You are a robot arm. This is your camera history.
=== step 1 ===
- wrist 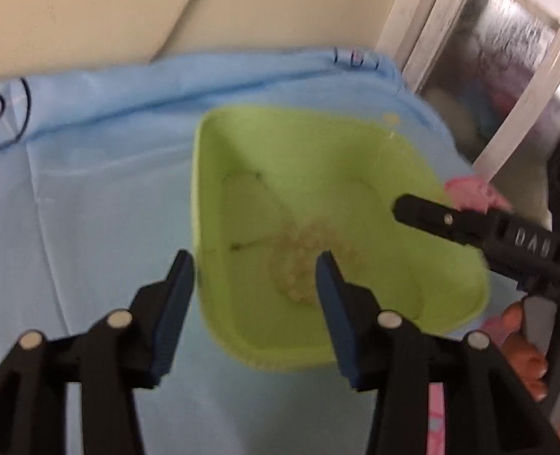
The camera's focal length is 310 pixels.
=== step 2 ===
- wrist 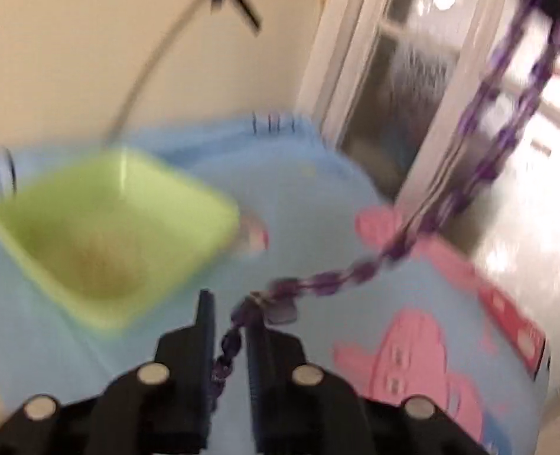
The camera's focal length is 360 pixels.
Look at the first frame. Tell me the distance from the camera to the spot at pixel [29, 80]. 17.3 centimeters
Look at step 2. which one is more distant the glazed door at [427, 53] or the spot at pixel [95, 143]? the glazed door at [427, 53]
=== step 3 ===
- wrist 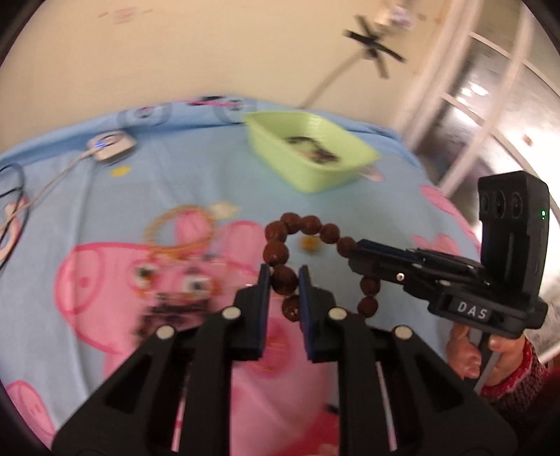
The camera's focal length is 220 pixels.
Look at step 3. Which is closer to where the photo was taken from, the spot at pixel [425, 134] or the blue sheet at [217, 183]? the blue sheet at [217, 183]
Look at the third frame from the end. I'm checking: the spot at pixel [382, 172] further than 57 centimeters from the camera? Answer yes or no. no
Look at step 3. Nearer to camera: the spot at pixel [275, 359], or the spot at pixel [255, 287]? the spot at pixel [255, 287]
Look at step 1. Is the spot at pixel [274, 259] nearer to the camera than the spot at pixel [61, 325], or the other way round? the spot at pixel [61, 325]
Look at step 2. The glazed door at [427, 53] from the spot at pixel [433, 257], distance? 34.5 centimeters
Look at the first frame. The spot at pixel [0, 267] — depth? 13.8 centimeters
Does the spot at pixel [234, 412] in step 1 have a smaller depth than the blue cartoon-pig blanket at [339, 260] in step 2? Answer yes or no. yes
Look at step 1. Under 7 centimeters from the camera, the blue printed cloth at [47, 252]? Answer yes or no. no
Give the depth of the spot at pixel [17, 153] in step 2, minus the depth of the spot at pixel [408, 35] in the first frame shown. -12.0 centimeters
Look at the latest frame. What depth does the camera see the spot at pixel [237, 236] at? 20.4 centimeters
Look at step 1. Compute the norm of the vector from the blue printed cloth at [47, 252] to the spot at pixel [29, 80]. 14.8 centimeters
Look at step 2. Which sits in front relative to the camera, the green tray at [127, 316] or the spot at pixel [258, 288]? the green tray at [127, 316]
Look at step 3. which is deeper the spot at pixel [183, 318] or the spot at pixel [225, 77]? the spot at pixel [225, 77]
